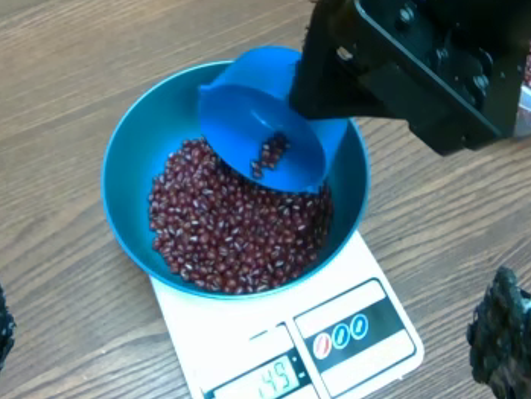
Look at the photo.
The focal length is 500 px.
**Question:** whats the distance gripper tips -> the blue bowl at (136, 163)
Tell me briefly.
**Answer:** About 0.268 m from the blue bowl at (136, 163).

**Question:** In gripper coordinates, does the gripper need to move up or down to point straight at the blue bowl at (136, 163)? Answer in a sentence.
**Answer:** In the end effector's frame, pointing straight at the blue bowl at (136, 163) requires the gripper to move down.

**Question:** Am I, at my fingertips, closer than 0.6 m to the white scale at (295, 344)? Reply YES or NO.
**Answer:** YES

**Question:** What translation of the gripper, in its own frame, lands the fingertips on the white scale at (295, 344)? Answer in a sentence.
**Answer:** Move 0.031 m to the right, 0.201 m down and 0.164 m forward.

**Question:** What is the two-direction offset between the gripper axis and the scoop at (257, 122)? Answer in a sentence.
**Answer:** To center the scoop at (257, 122) on the tool axis, the gripper moves 0.005 m to the right and 0.054 m down.

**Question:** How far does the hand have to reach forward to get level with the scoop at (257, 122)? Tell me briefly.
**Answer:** 0.201 m.

